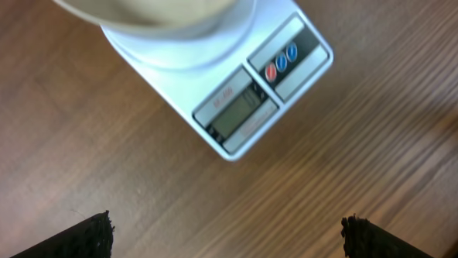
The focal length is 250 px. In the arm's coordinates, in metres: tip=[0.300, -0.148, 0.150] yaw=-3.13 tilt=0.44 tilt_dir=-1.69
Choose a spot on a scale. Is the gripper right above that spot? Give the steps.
Scale: at (230, 76)
Spot straight below the gripper: (223, 169)
Offset right in the image: about 0.006 m
Offset up in the image: about 0.090 m
Image right, in the arm's axes = (cos(yaw), sin(yaw)) = (cos(-3.13), sin(-3.13)) = (-1.000, -0.012)
Image up, in the arm's axes = (-sin(yaw), cos(yaw)) = (0.012, -1.000)
Move = offset right * image right + offset up * image up = 0.006 * (-1.000, -0.012) + 0.090 * (0.012, -1.000) = (-0.005, -0.090) m
Target = tip + move = (0.300, -0.148) + (-0.005, -0.090) = (0.295, -0.238) m
Length of the move = sqrt((-0.005)^2 + (-0.090)^2) = 0.090 m
Lined up (within 0.02 m)? 0.090 >= 0.02, so no
